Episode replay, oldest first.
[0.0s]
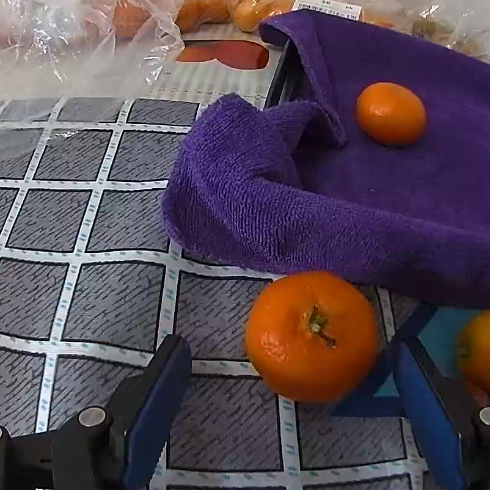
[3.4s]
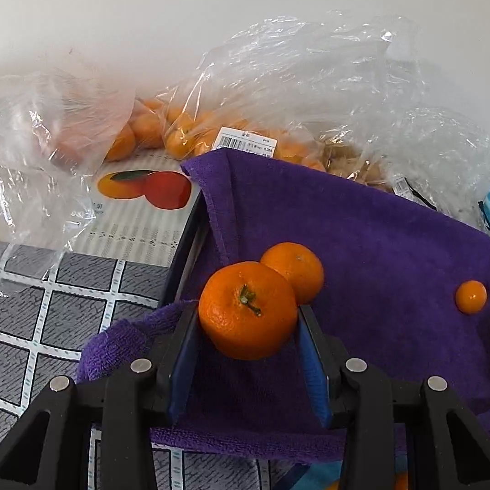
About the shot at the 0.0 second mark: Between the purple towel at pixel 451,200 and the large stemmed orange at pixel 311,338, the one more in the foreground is the large stemmed orange.
